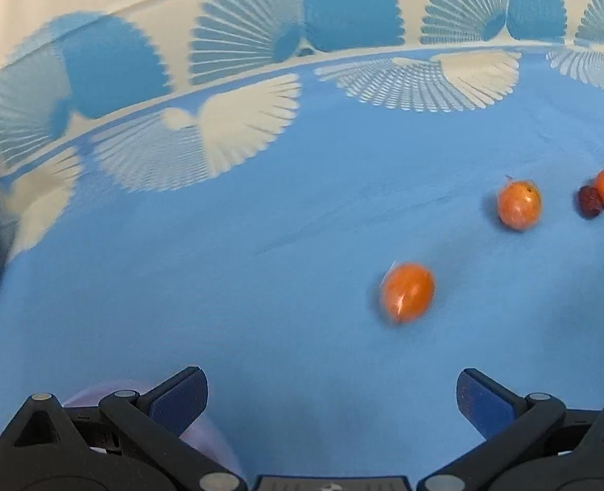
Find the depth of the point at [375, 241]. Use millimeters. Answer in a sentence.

From where the picture was taken, the point at [375, 241] is about 301 mm away.

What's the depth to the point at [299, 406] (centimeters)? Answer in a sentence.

The point at [299, 406] has a depth from the camera of 23 cm.

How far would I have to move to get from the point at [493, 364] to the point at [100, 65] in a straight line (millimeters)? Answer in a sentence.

The vector from the point at [493, 364] to the point at [100, 65] has a length of 512 mm.

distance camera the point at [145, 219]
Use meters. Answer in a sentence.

The estimated depth of the point at [145, 219] from the camera is 0.37 m.

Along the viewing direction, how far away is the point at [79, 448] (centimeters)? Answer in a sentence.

The depth of the point at [79, 448] is 6 cm.

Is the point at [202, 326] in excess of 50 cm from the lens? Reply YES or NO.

NO

